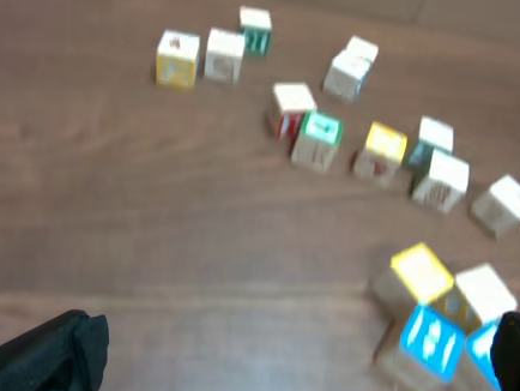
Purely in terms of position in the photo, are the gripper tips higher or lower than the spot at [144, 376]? Higher
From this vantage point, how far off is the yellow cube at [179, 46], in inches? 12.3 inches
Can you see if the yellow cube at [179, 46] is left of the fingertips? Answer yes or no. Yes
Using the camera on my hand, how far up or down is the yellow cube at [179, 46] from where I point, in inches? 1.7 inches up
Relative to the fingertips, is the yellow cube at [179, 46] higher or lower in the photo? Higher
